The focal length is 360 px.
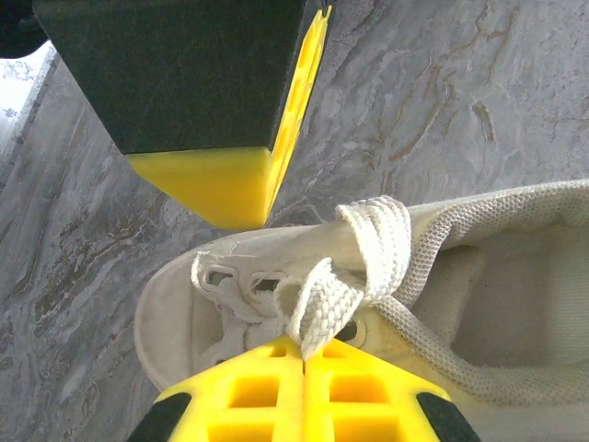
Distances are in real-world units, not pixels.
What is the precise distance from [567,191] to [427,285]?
43 mm

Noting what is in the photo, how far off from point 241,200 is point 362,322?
4.7 cm

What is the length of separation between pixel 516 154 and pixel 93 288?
30.6 cm

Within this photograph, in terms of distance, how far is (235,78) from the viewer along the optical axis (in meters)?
0.073

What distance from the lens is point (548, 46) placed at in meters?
0.177

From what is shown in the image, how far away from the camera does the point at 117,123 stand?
0.265ft

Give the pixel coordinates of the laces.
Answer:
(317, 308)

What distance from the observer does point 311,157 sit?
22.6 centimetres

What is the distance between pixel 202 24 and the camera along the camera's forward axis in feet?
0.228

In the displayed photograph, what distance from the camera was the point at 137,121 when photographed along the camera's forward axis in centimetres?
8.0

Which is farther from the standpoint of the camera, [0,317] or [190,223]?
[0,317]

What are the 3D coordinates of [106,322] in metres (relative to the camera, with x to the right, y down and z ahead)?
(-0.144, 0.076, 0.269)

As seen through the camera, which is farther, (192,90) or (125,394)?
(125,394)

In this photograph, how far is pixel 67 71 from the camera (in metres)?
0.445

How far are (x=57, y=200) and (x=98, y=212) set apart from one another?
0.257 ft

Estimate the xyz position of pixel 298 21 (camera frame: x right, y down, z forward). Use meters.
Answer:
(0.000, -0.037, 0.067)

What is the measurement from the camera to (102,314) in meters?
0.273

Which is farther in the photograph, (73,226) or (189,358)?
(73,226)
